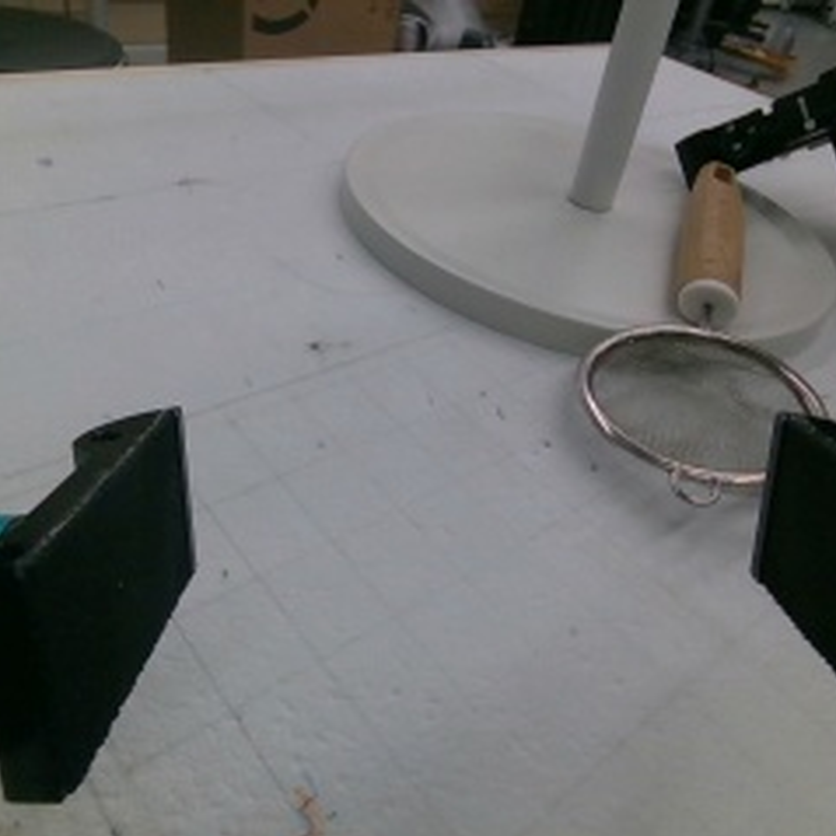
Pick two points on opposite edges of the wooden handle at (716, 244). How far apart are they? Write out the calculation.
Actual span ≈ 2.3 cm
Edge pixels: (680, 244), (743, 244)
Span in the image = 743 − 680 = 63 px
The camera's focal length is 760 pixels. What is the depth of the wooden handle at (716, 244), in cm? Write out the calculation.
Depth = focal length × actual span / span in the image = 760 × 2.3 / 63 = 27.7 cm
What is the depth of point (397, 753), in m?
0.136
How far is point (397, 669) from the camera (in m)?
0.150
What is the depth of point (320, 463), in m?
0.193
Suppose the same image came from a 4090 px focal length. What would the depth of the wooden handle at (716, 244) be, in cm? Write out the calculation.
Depth = focal length × actual span / span in the image = 4090 × 2.3 / 63 = 149.3 cm
